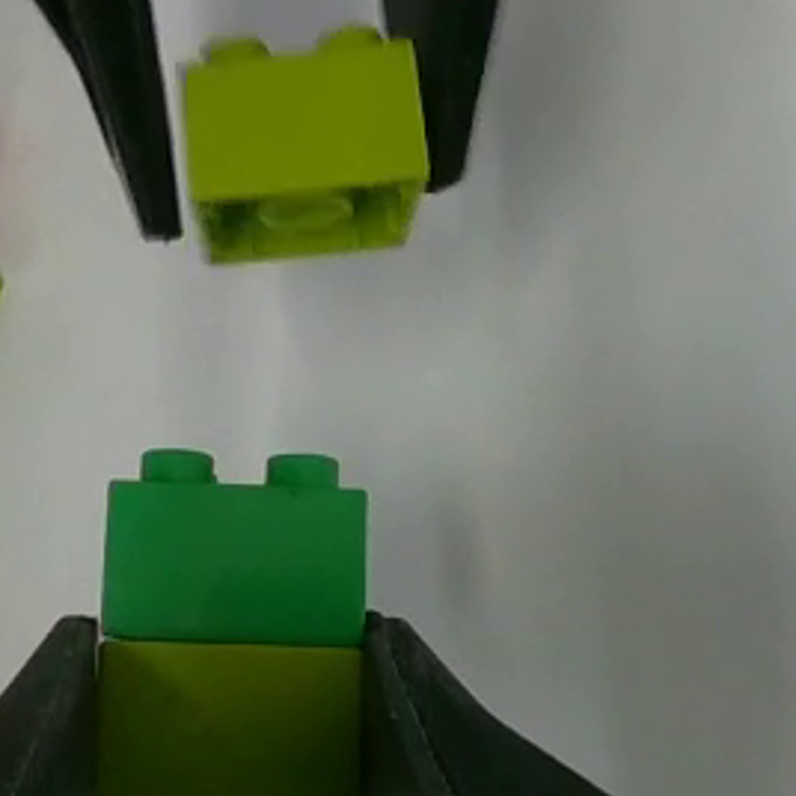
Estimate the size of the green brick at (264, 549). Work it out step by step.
Actual size ≈ 3.1 cm
Opposite edges: (106, 545), (365, 552)
Apparent size = √((365 − 106)² + (552 − 545)²) = 259 px
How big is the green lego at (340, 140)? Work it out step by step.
Actual size ≈ 3.0 cm
Opposite edges: (189, 155), (423, 132)
Apparent size = √((423 − 189)² + (155 − 132)²) = 235 px
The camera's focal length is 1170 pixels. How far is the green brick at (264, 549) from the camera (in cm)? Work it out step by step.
Depth = focal length × actual size / apparent size = 1170 × 3.1 / 259 = 14.0 cm
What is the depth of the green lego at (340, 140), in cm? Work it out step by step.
Depth = focal length × actual size / apparent size = 1170 × 3.0 / 235 = 14.9 cm
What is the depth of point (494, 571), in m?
0.235
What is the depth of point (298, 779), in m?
0.136
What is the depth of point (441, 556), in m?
0.240
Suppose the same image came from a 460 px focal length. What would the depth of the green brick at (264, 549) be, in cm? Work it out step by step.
Depth = focal length × actual size / apparent size = 460 × 3.1 / 259 = 5.5 cm
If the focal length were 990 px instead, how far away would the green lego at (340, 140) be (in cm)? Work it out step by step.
Depth = focal length × actual size / apparent size = 990 × 3.0 / 235 = 12.6 cm
